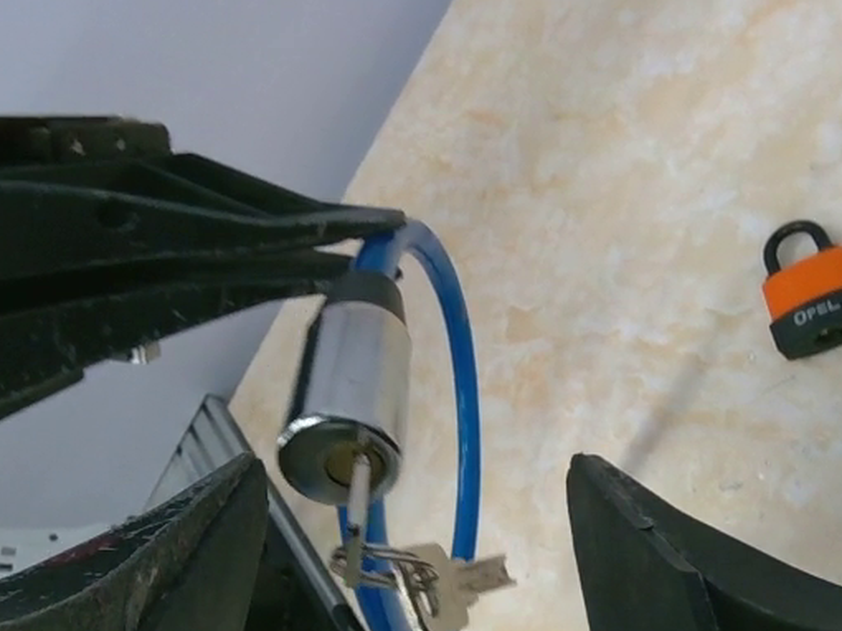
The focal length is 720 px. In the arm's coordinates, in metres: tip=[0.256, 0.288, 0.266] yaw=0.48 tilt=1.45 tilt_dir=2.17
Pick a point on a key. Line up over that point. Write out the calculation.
Key: at (360, 489)
Where the gripper would land: (420, 468)
Error right in the image ≈ 0.002 m
Error up in the image ≈ -0.010 m
Image right, in the arm's axes = (cos(yaw), sin(yaw)) = (cos(0.48), sin(0.48)) = (0.887, 0.462)
Image up, in the arm's axes = (-sin(yaw), cos(yaw)) = (-0.462, 0.887)
Move = error right × image right + error up × image up = 0.002 × (0.887, 0.462) + (-0.010) × (-0.462, 0.887) = (0.006, -0.008) m
Target = tip + move = (0.256, 0.288) + (0.006, -0.008) = (0.262, 0.280) m
Distance to move = √(0.006² + (-0.008)²) = 0.010 m
Already lined up (within 0.02 m)? 0.010 < 0.02, so yes
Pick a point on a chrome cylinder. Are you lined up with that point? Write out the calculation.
Chrome cylinder: at (345, 403)
Where the gripper would land: (420, 468)
Error right in the image ≈ 0.004 m
Error up in the image ≈ 0.005 m
Image right, in the arm's axes = (cos(yaw), sin(yaw)) = (cos(0.48), sin(0.48)) = (0.887, 0.462)
Image up, in the arm's axes = (-sin(yaw), cos(yaw)) = (-0.462, 0.887)
Move = error right × image right + error up × image up = 0.004 × (0.887, 0.462) + 0.005 × (-0.462, 0.887) = (0.001, 0.006) m
Target = tip + move = (0.256, 0.288) + (0.001, 0.006) = (0.257, 0.294) m
Distance to move = √(0.001² + 0.006²) = 0.006 m
Lined up (within 0.02 m)? 0.006 < 0.02, so yes
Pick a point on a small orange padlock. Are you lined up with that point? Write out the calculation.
Small orange padlock: at (819, 293)
Where the gripper would land: (420, 468)
Error right in the image ≈ 0.045 m
Error up in the image ≈ 0.143 m
Image right, in the arm's axes = (cos(yaw), sin(yaw)) = (cos(0.48), sin(0.48)) = (0.887, 0.462)
Image up, in the arm's axes = (-sin(yaw), cos(yaw)) = (-0.462, 0.887)
Move = error right × image right + error up × image up = 0.045 × (0.887, 0.462) + 0.143 × (-0.462, 0.887) = (-0.026, 0.148) m
Target = tip + move = (0.256, 0.288) + (-0.026, 0.148) = (0.230, 0.436) m
Distance to move = √((-0.026)² + 0.148²) = 0.150 m
Lined up (within 0.02 m)? 0.150 ≥ 0.02, so no
